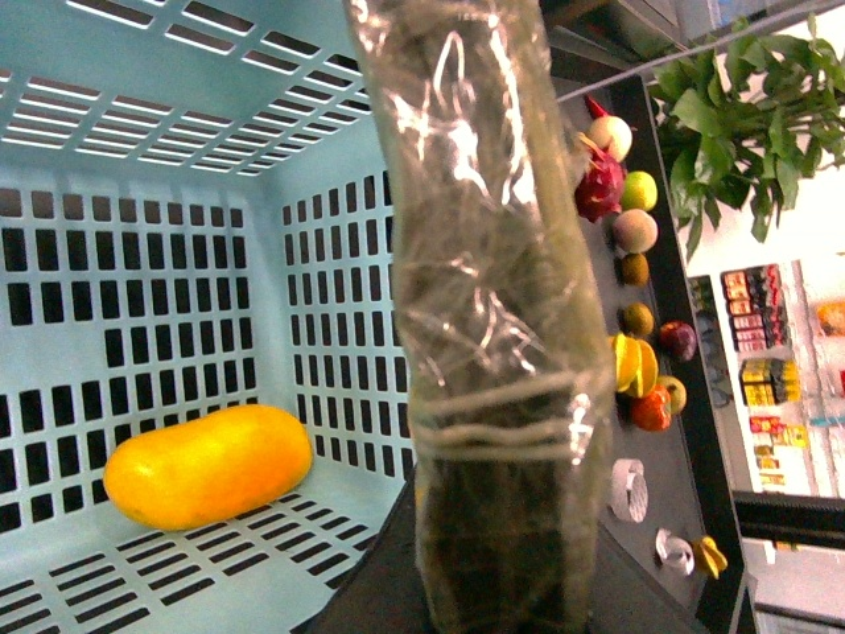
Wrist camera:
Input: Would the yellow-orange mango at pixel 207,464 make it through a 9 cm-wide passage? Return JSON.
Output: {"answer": true}
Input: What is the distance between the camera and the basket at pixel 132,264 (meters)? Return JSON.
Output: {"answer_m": 0.299}
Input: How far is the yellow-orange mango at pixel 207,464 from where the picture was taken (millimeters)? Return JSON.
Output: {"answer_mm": 282}
